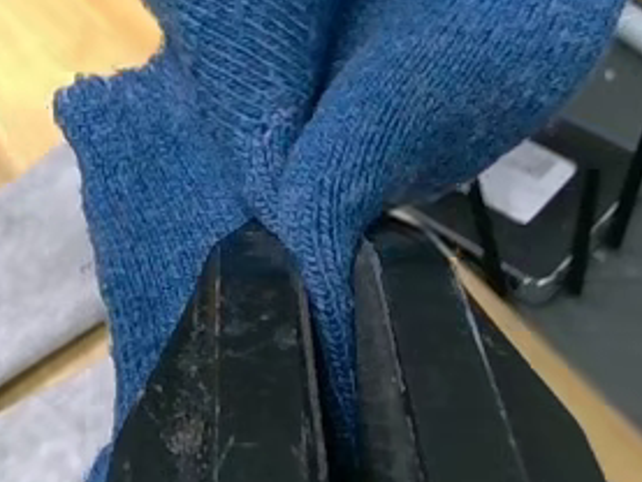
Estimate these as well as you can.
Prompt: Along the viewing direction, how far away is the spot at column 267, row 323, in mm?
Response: 76 mm

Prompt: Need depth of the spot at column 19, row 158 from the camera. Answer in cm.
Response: 37 cm

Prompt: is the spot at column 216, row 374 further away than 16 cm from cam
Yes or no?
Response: No

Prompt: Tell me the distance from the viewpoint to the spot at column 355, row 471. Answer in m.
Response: 0.08 m

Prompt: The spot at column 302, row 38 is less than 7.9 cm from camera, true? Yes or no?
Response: No

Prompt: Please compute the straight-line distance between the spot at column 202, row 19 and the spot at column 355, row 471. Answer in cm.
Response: 5 cm

